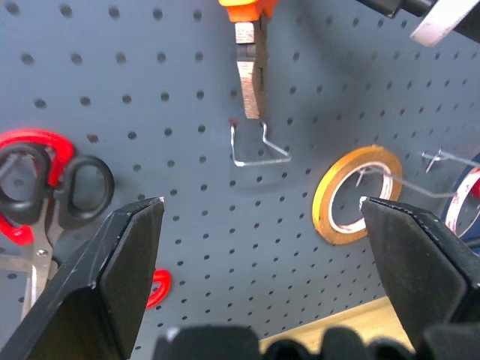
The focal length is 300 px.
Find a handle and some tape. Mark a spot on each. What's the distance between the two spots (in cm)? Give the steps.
Handle: at (72, 217), depth ≈ 19.1 cm
Tape: at (367, 157), depth ≈ 27.3 cm
Difference across the image ≈ 23.3 cm
Depth difference = 27.3 − 19.1 = 8.2 cm
Straight-line distance = √(difference across the image² + depth difference²) = √(23.3² + 8.2²) = 24.7 cm
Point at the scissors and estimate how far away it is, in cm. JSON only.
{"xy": [49, 213], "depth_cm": 18.8}
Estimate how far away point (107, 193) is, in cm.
20.0
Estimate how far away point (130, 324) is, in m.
0.074
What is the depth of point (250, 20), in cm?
14.4
